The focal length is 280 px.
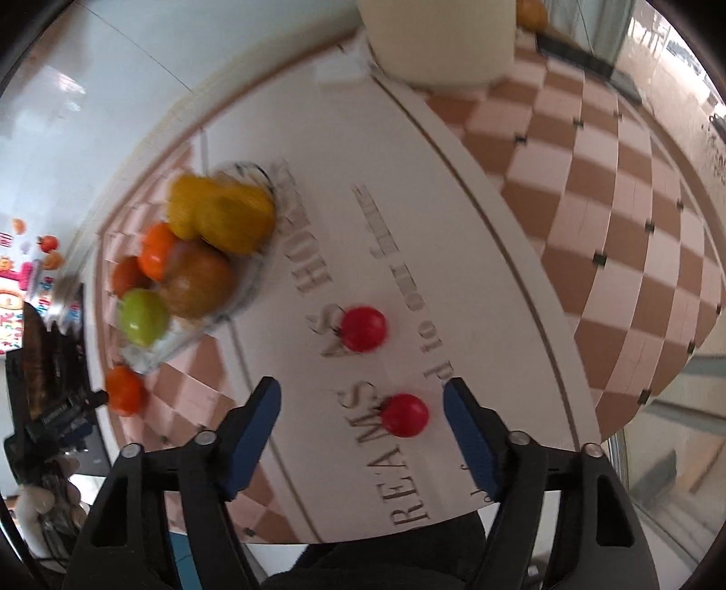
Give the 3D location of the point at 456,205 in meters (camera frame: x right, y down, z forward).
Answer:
(0.071, -0.076, 0.189)

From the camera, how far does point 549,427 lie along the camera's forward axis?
5.96 inches

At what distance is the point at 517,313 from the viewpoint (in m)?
0.169

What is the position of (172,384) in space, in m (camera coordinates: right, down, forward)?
(-0.206, 0.083, 0.246)

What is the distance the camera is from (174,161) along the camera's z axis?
30.4 centimetres

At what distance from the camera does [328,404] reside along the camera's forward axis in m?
0.197

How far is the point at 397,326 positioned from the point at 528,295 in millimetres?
96

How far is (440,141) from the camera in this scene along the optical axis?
0.652 feet

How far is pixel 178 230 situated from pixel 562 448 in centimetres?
35.0

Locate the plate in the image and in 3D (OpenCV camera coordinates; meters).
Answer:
[181, 341], at (-0.171, 0.031, 0.226)

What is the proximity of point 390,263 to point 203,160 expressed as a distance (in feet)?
0.926

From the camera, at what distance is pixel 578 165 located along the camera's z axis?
16.2 cm

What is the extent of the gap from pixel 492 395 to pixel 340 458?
0.392 ft

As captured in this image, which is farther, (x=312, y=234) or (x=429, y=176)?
(x=312, y=234)

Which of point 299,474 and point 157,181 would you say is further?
point 157,181

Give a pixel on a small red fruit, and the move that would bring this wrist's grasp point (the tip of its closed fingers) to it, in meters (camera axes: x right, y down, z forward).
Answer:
(405, 420), offset (0.026, 0.032, 0.031)

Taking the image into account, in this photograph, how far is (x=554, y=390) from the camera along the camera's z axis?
0.507ft

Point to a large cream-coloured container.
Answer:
[440, 41]

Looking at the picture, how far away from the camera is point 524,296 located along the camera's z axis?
0.169 metres

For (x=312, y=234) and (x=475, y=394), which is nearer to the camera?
(x=475, y=394)
